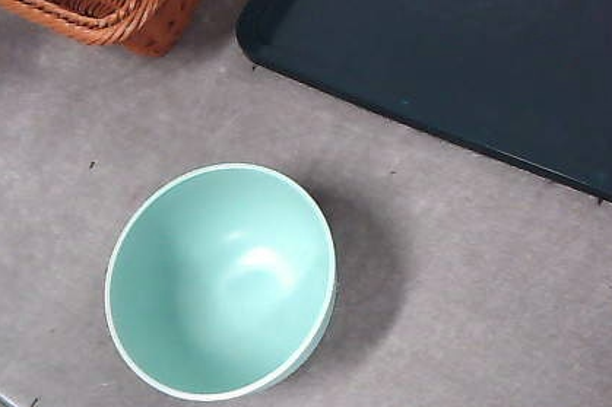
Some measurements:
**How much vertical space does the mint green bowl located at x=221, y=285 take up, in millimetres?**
50

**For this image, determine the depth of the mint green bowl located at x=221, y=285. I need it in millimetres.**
373

